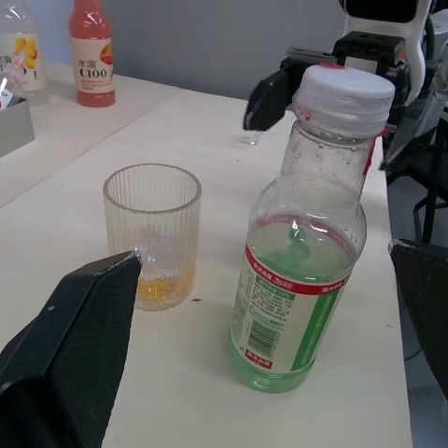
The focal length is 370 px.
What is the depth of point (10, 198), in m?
0.385
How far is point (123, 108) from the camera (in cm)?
61.4
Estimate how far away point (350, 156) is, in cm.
16.1
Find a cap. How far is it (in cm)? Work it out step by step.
Location: (343, 100)
Edge pixels: (298, 89), (388, 112)
Span in pixels = √((388 − 298)² + (112 − 89)²) = 93 px
Physical span ≈ 3.8 cm
Distance = focal length × physical span / span in pixels = 370 × 3.8 / 93 = 15.1 cm
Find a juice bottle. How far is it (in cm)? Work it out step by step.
Location: (90, 28)
Edge pixels: (73, 54), (111, 52)
Span in pixels = √((111 − 73)² + (54 − 52)²) = 38 px
Physical span ≈ 5.8 cm
Distance = focal length × physical span / span in pixels = 370 × 5.8 / 38 = 56.5 cm
